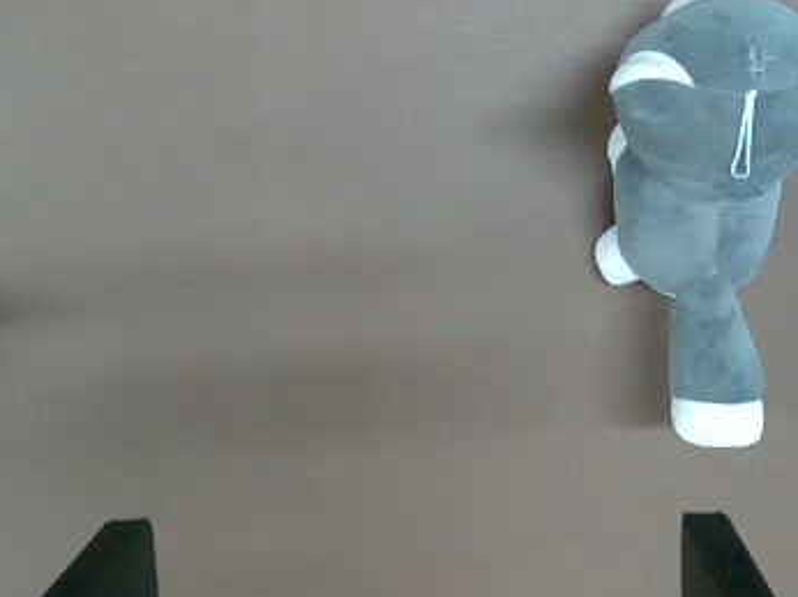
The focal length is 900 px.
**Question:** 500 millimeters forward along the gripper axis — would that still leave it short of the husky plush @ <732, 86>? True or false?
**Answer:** False.

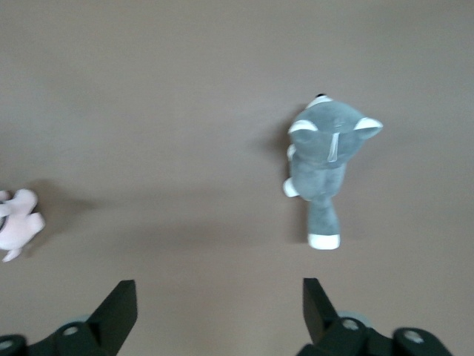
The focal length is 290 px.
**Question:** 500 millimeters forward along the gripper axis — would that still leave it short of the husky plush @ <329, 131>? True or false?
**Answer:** False.

